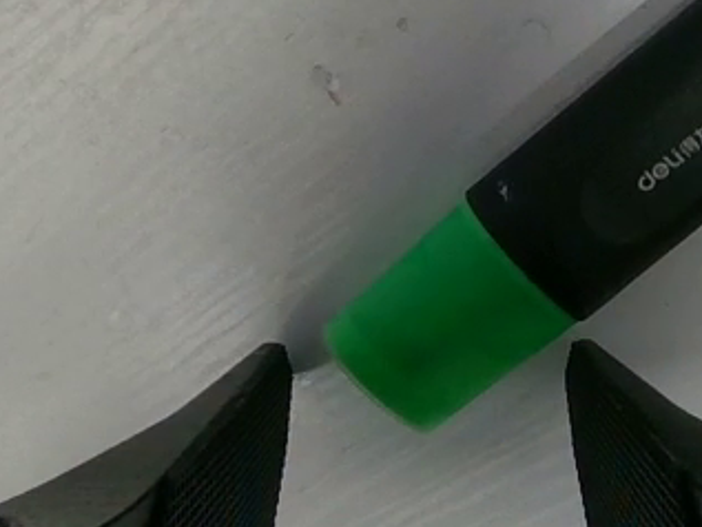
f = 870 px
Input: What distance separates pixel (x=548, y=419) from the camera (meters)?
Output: 0.153
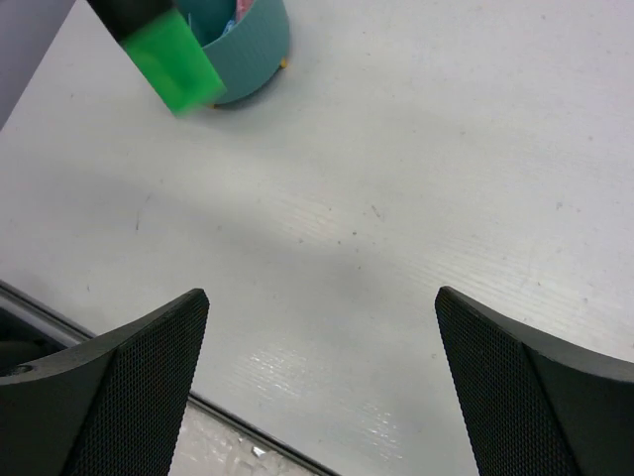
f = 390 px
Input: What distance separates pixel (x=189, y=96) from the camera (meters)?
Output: 0.159
